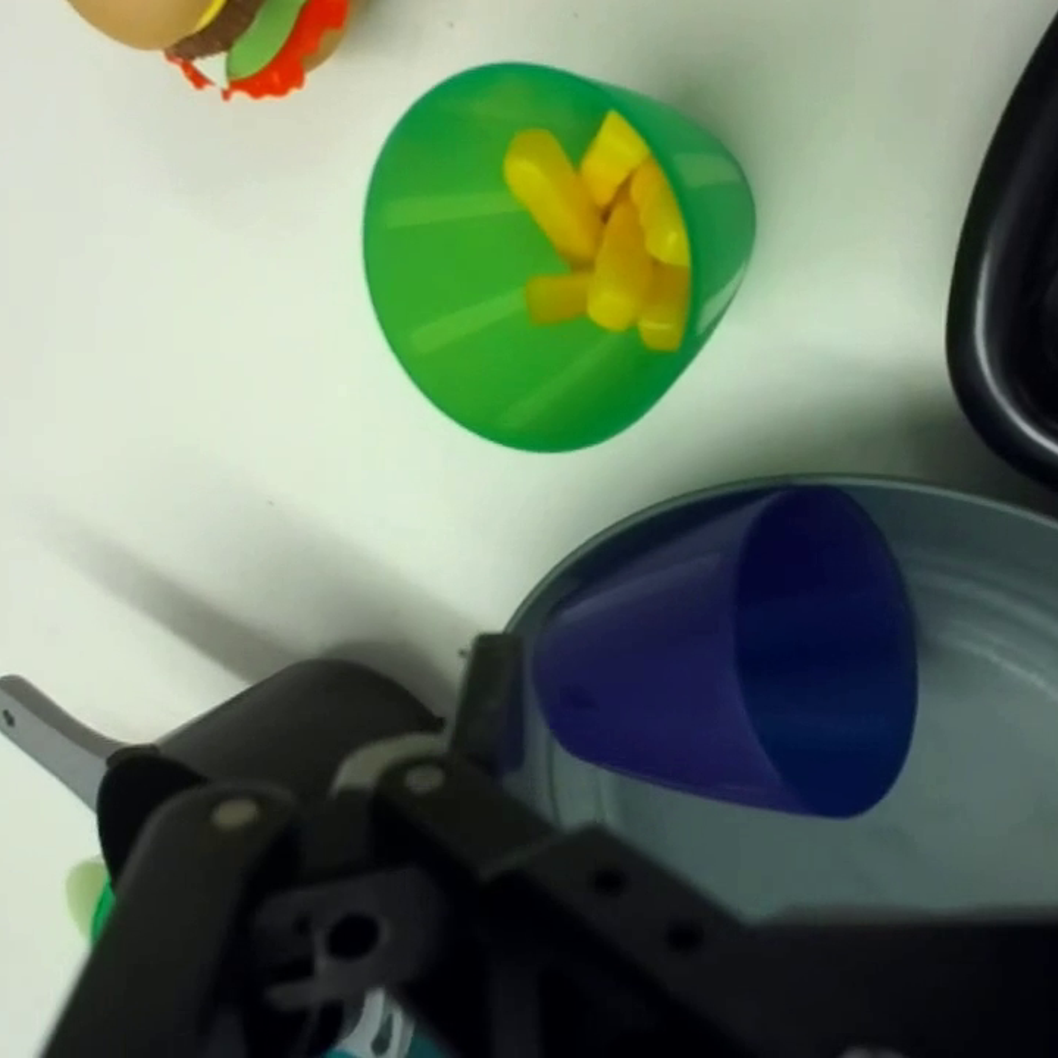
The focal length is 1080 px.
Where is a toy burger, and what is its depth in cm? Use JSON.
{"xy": [247, 46], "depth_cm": 27.2}
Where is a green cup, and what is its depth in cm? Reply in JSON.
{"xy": [541, 387], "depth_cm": 25.6}
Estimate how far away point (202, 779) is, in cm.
32.0
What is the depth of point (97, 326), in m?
0.393
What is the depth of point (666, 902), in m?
0.089
